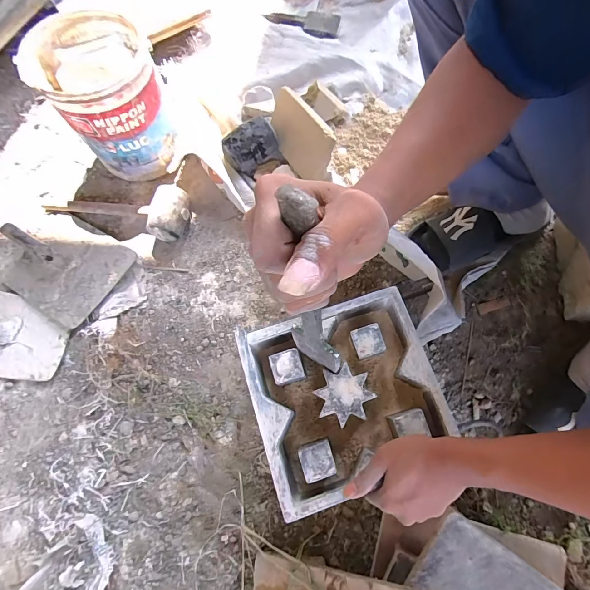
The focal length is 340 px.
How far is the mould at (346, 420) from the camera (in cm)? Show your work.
Endpoints: (292, 317), (345, 501)
Actual span ≈ 25.5 cm
Span in the image = sqrt((345 - 292)^2 + (501 - 317)^2) = 191 px
Distance = focal length * actual span / span in the image = 340 * 25.5 / 191 = 45.4 cm
